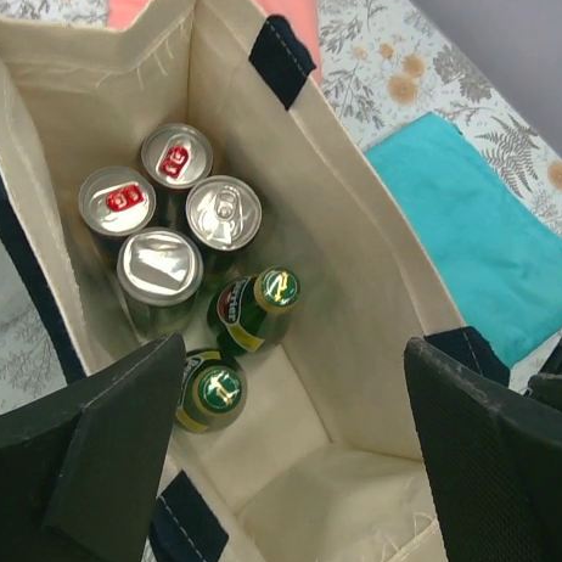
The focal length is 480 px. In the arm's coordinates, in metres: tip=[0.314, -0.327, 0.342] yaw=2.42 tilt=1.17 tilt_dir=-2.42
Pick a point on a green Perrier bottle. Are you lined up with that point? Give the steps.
Green Perrier bottle: pixel (248, 315)
Going straight down, the gripper lands at: (228, 378)
Offset right in the picture: about 0.019 m
Offset up in the picture: about 0.048 m
Picture right, in the arm's axes = (cos(yaw), sin(yaw)) = (cos(2.42), sin(2.42)) = (-0.751, 0.661)
Picture up, in the arm's axes = (-sin(yaw), cos(yaw)) = (-0.661, -0.751)
Move = offset right * picture right + offset up * picture up = 0.019 * (-0.751, 0.661) + 0.048 * (-0.661, -0.751) = (-0.046, -0.023) m
Goal = tip + move = (0.314, -0.327) + (-0.046, -0.023) = (0.268, -0.350) m
Distance to move = sqrt((-0.046)^2 + (-0.023)^2) = 0.051 m
Lined up (within 0.02 m)? 0.051 >= 0.02, so no
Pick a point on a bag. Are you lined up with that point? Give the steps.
Bag: pixel (313, 483)
Going straight down, the gripper lands at: (228, 378)
Offset right in the picture: about 0.072 m
Offset up in the picture: about -0.066 m
Picture right, in the arm's axes = (cos(yaw), sin(yaw)) = (cos(2.42), sin(2.42)) = (-0.751, 0.661)
Picture up, in the arm's axes = (-sin(yaw), cos(yaw)) = (-0.661, -0.751)
Move = offset right * picture right + offset up * picture up = 0.072 * (-0.751, 0.661) + (-0.066) * (-0.661, -0.751) = (-0.010, 0.097) m
Goal = tip + move = (0.314, -0.327) + (-0.010, 0.097) = (0.304, -0.230) m
Distance to move = sqrt((-0.010)^2 + 0.097^2) = 0.098 m
Lined up (within 0.02 m)? 0.098 >= 0.02, so no
